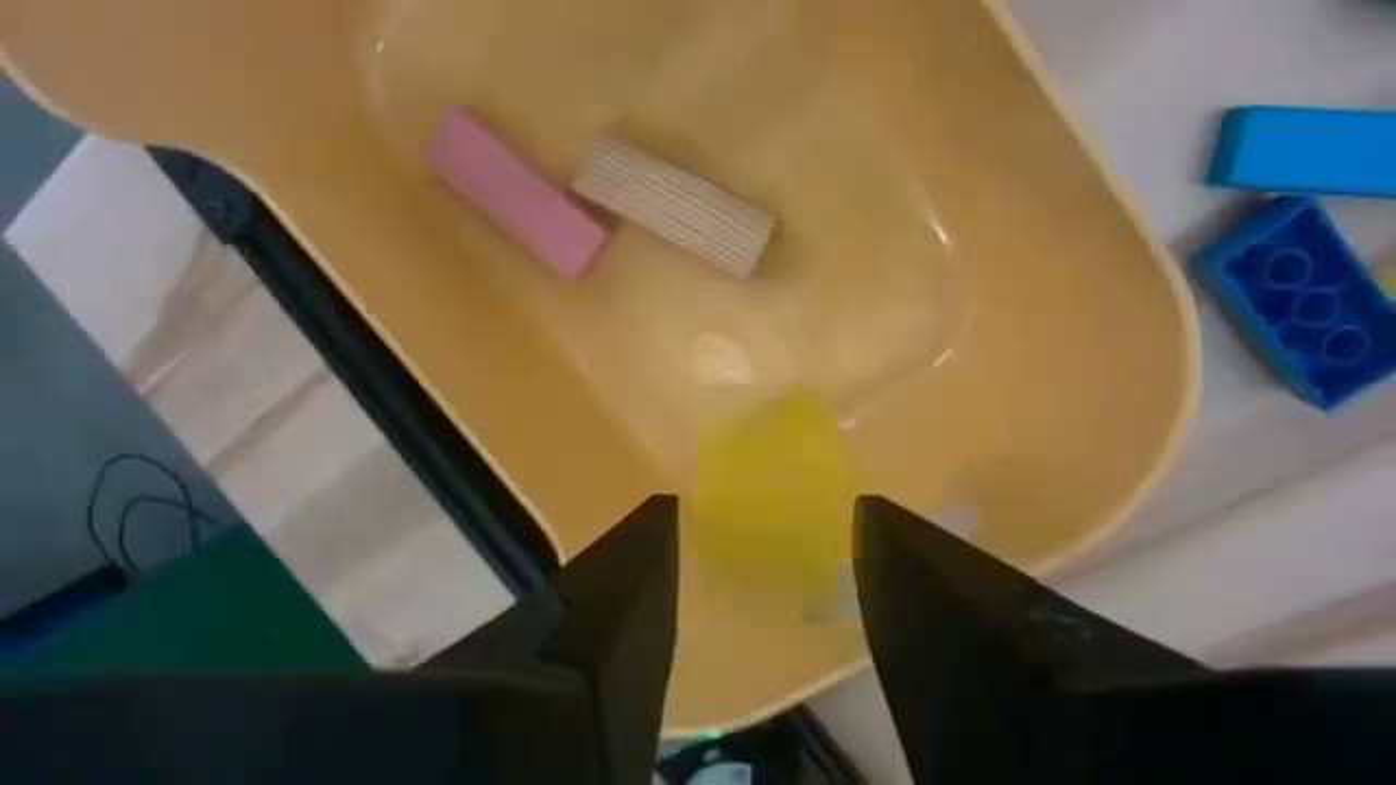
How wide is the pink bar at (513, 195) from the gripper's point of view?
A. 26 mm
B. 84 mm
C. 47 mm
A.
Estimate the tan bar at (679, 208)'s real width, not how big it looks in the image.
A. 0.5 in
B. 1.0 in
B.
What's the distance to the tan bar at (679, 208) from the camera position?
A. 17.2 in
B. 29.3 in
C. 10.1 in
C.
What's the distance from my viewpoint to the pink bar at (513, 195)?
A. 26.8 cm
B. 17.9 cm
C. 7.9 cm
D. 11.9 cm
A.
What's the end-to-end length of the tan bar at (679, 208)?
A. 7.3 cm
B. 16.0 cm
A.
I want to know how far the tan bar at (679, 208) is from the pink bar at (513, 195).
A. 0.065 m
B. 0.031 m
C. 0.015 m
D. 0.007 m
A.
